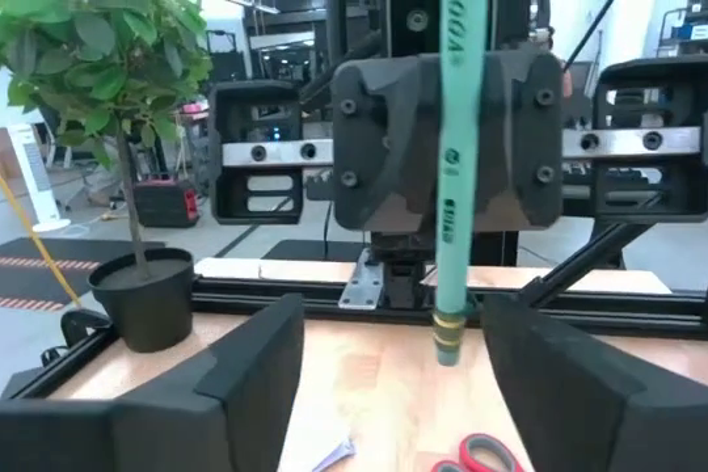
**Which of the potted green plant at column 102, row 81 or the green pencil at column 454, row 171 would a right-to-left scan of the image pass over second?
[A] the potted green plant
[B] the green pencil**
[A] the potted green plant

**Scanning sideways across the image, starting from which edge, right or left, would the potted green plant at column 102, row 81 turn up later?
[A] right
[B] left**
[A] right

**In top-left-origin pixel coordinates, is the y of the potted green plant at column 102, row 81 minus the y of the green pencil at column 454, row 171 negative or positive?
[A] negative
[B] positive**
[A] negative

